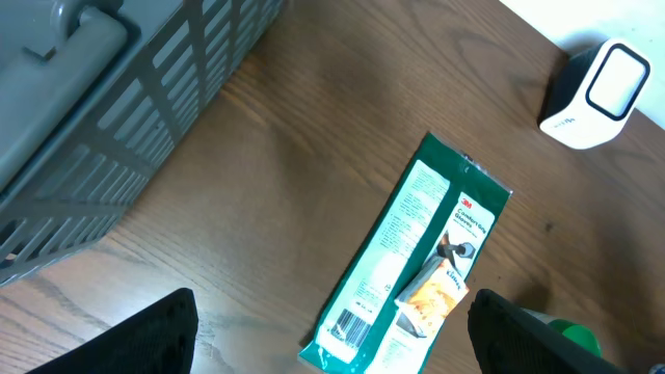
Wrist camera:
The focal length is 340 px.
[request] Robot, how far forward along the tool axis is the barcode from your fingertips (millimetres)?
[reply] 185 mm.
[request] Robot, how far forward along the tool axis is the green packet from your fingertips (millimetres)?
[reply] 295 mm.
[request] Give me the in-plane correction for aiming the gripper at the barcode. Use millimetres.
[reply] Right by 16 mm, down by 224 mm.
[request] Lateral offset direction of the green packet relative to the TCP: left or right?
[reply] Right.
